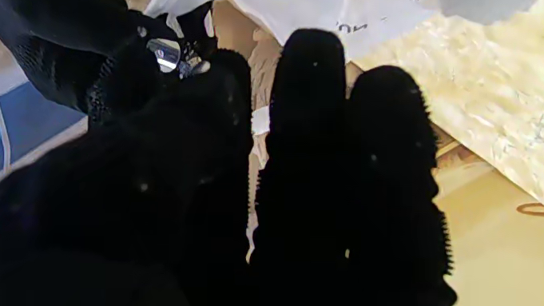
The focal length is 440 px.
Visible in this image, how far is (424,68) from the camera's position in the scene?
48.5cm

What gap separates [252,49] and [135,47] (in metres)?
0.538

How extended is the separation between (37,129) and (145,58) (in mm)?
655

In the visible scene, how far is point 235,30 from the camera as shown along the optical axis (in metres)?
0.749

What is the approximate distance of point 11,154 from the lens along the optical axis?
70.4 cm

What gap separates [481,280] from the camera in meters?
0.468

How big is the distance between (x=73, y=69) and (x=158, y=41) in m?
0.044

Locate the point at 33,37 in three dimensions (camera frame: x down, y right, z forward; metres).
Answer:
(-0.052, -0.107, 0.177)

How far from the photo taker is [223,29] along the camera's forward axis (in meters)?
0.762

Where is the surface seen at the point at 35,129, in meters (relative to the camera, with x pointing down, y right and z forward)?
(-0.042, -0.430, 0.727)

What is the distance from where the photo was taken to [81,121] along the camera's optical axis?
70.5cm

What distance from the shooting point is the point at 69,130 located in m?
0.703

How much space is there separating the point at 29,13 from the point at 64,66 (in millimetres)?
31

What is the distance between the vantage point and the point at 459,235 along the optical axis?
0.492 m

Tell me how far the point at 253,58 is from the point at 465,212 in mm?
359

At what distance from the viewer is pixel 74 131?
27.43 inches

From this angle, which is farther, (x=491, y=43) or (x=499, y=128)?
(x=499, y=128)

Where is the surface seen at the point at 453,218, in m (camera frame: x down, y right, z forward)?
(0.065, 0.178, 0.501)

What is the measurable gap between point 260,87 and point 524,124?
0.330 meters
